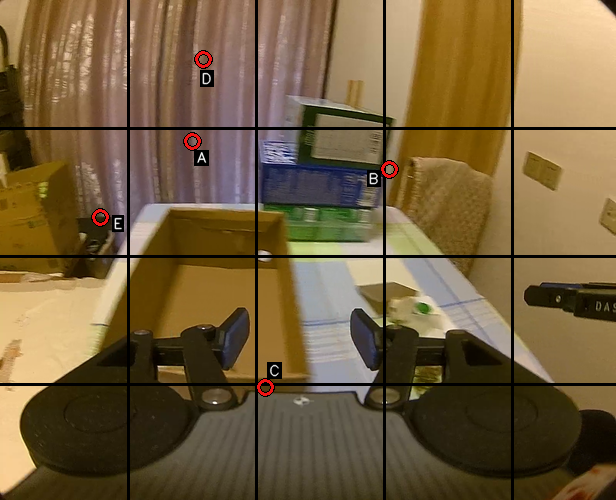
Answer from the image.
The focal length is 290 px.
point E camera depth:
1.446 metres
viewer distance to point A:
1.384 metres
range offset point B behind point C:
0.658 metres
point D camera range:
1.171 metres
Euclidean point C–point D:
1.488 metres
